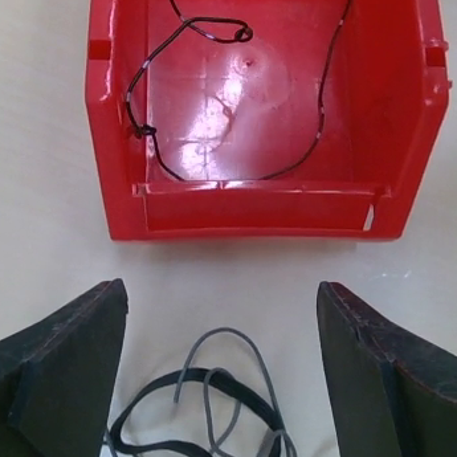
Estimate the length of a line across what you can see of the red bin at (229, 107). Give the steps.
Real size: about 11.9 cm
Edges: (86, 74), (445, 74)
Size in pixels = 445 - 86 = 359 px
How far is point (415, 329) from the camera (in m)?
0.24
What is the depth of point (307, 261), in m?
0.24
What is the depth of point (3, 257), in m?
0.23
